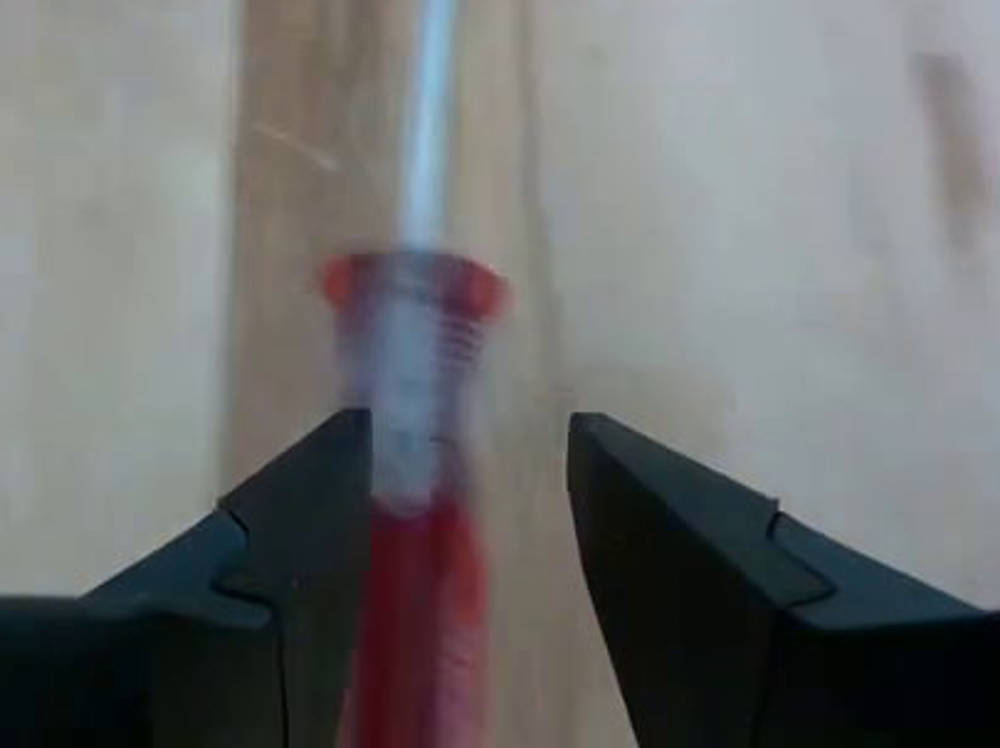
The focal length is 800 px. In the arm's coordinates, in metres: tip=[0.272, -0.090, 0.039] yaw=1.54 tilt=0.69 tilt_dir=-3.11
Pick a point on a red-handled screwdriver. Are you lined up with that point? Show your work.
Red-handled screwdriver: pixel (413, 477)
Spot straight below the gripper: (466, 484)
Offset right in the image ≈ -0.009 m
Offset up in the image ≈ 0.002 m
Image right, in the arm's axes = (cos(yaw), sin(yaw)) = (cos(1.54), sin(1.54)) = (0.031, 1.000)
Image up, in the arm's axes = (-sin(yaw), cos(yaw)) = (-1.000, 0.031)
Move = offset right × image right + offset up × image up = -0.009 × (0.031, 1.000) + 0.002 × (-1.000, 0.031) = (-0.002, -0.009) m
New position = tip + move = (0.272, -0.090) + (-0.002, -0.009) = (0.270, -0.099) m
Length of the move = √((-0.002)² + (-0.009)²) = 0.009 m
Lined up (within 0.02 m)? 0.009 < 0.02, so yes
